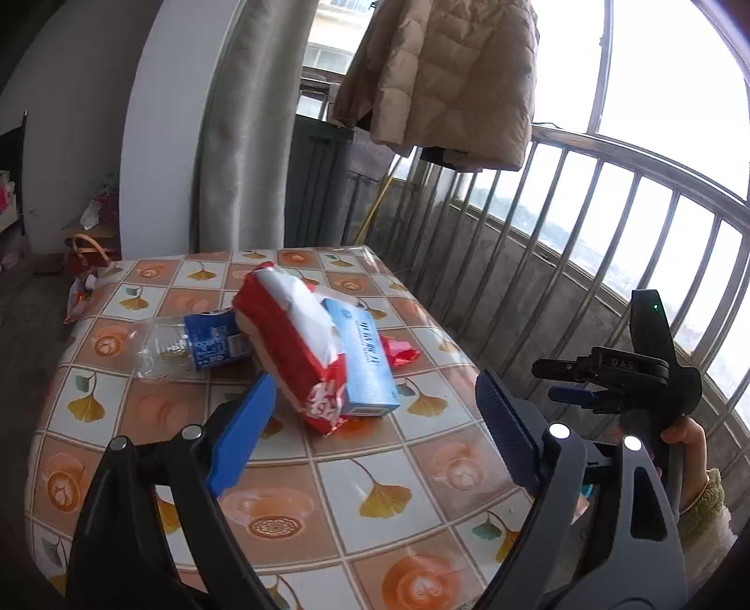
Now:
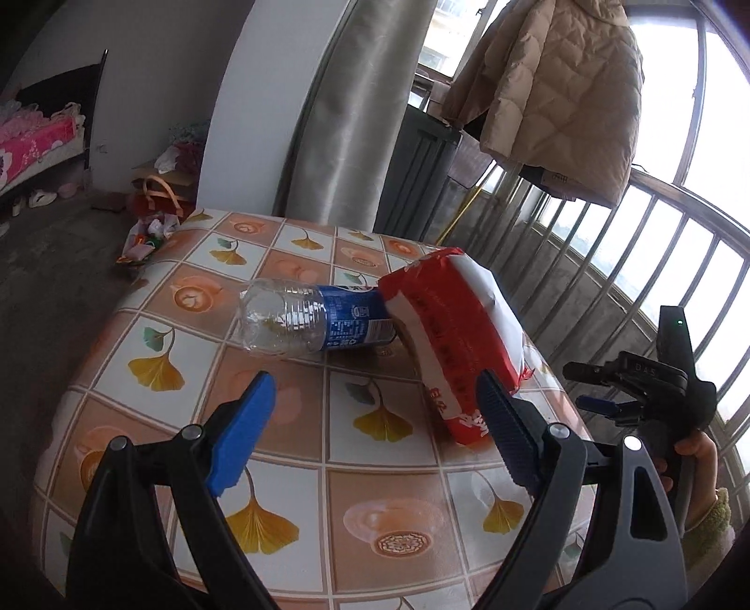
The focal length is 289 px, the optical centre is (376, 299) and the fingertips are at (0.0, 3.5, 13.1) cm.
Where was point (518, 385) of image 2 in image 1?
[324, 375]
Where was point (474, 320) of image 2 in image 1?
[282, 323]
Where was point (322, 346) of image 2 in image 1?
[196, 366]
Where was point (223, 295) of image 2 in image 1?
[130, 338]
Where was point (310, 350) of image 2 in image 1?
[187, 371]
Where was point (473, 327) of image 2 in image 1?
[284, 329]
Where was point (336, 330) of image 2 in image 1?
[201, 350]
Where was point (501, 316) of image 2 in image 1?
[300, 315]
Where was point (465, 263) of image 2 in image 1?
[267, 276]
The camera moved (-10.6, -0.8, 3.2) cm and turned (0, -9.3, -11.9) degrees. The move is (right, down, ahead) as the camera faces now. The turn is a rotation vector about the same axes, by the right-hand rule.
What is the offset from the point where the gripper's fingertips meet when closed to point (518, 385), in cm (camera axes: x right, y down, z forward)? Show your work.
In image 1: (324, 375)
Lens distortion: too large to triangulate
Estimated depth ≈ 16.6 cm
Right of the camera ≈ 9.2 cm
Down from the camera ≈ 5.6 cm
From the fingertips = (right, down, depth) − fingertips = (9.2, 5.6, 16.6) − (0.0, 3.5, 13.1) = (9.2, 2.1, 3.5) cm
Between the fingers? no
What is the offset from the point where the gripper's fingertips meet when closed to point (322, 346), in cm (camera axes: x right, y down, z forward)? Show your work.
In image 1: (196, 366)
Lens distortion: too large to triangulate
Estimated depth ≈ 24.4 cm
Right of the camera = (x − centre x) × depth / focal length = (322 − 376) × 24.4 / 289 = -4.6 cm
Down from the camera = (y − centre y) × depth / focal length = (346 − 299) × 24.4 / 289 = 4.0 cm
From the fingertips = (right, down, depth) − fingertips = (-4.6, 4.0, 24.4) − (0.0, 3.5, 13.1) = (-4.6, 0.5, 11.3) cm
Between the fingers? no
